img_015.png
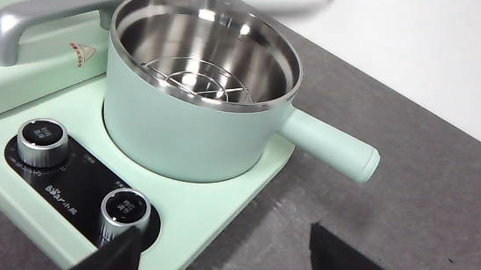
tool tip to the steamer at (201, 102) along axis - 15.2 cm.
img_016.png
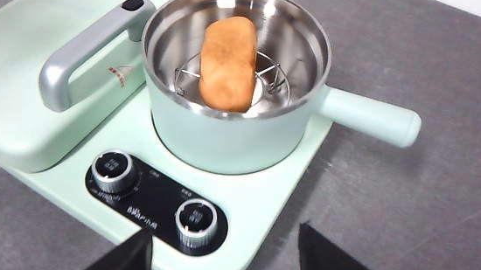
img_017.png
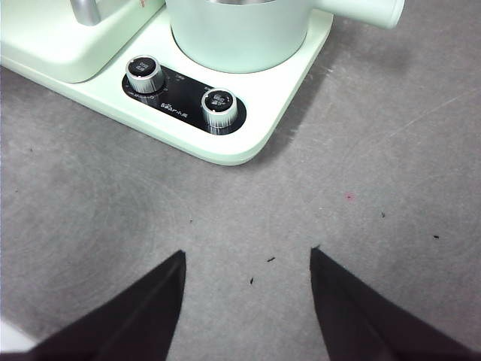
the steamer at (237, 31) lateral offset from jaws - 0.9 cm left.
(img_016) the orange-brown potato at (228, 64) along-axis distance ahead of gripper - 21.7 cm.
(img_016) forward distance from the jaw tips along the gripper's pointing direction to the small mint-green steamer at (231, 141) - 18.7 cm.
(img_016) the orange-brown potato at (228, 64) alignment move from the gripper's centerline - 0.3 cm right and 1.7 cm up.
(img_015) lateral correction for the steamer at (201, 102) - Left.
